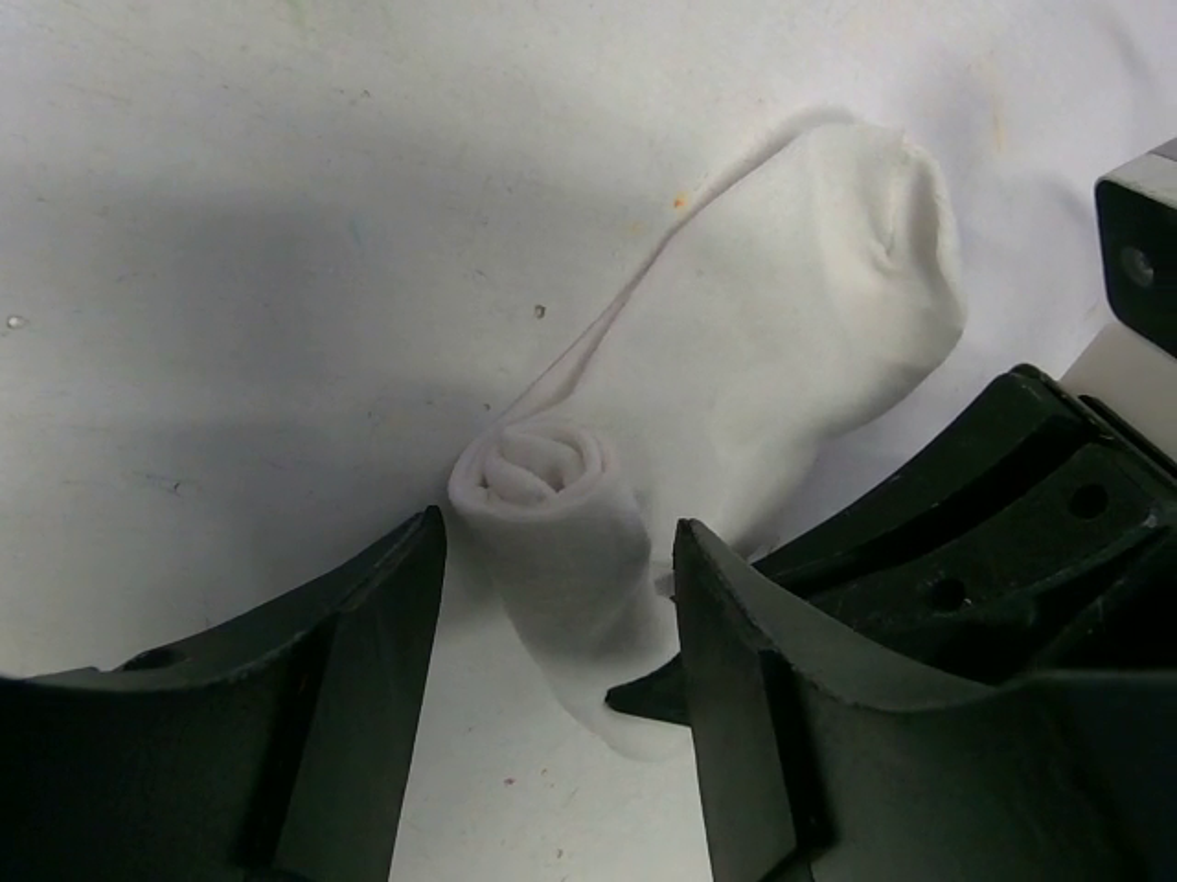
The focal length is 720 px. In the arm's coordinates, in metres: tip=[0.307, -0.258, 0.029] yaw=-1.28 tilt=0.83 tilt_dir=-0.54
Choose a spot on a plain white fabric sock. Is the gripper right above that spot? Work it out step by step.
Plain white fabric sock: pixel (799, 307)
Where the gripper would land: (557, 531)
Error right in the image ≈ 0.080 m
Error up in the image ≈ 0.038 m
Image right, in the arm's axes = (cos(yaw), sin(yaw)) = (cos(-1.28), sin(-1.28)) = (0.287, -0.958)
Image up, in the arm's axes = (-sin(yaw), cos(yaw)) = (0.958, 0.287)
Move = error right × image right + error up × image up = 0.080 × (0.287, -0.958) + 0.038 × (0.958, 0.287) = (0.059, -0.066) m
New position = tip + move = (0.307, -0.258) + (0.059, -0.066) = (0.366, -0.324) m
Length of the move = √(0.059² + (-0.066)²) = 0.089 m
Lined up (within 0.02 m)? 0.089 ≥ 0.02, so no
